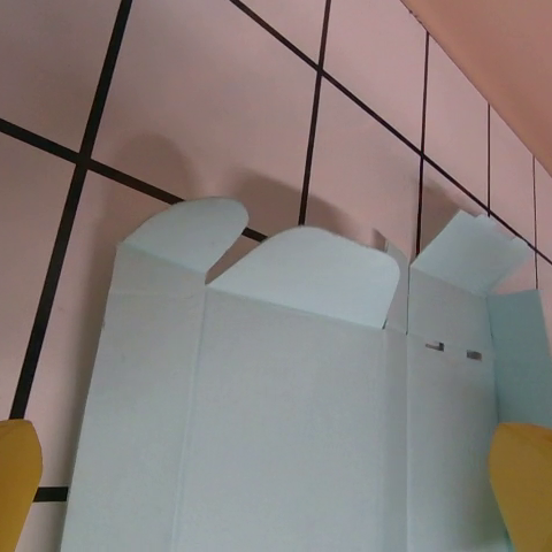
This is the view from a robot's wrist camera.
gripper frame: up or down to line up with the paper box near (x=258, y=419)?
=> down
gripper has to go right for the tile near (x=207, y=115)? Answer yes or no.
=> no
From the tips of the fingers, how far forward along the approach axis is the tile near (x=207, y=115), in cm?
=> 12.3
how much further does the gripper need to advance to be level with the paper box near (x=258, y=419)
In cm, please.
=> 6.9
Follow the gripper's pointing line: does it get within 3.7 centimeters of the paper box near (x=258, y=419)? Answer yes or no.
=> no
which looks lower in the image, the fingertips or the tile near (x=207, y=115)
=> the fingertips
